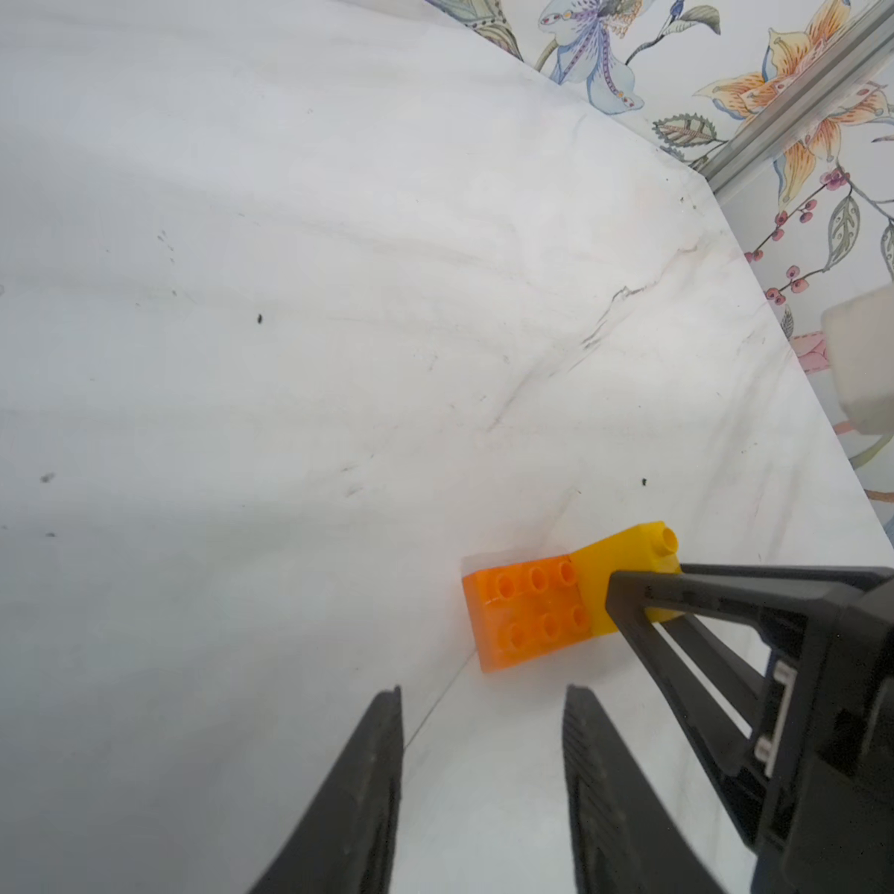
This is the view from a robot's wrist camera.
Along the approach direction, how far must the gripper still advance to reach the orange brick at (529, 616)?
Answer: 6.9 centimetres.
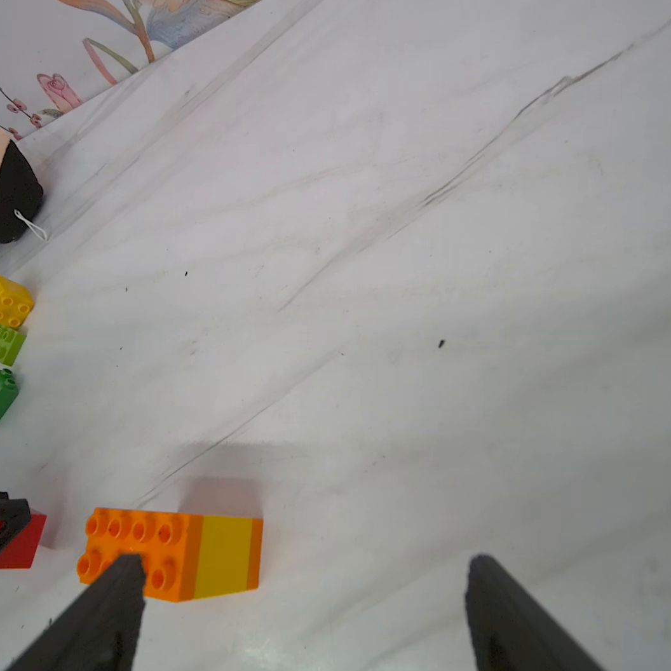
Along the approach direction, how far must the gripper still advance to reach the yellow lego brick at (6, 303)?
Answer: 32.1 centimetres.
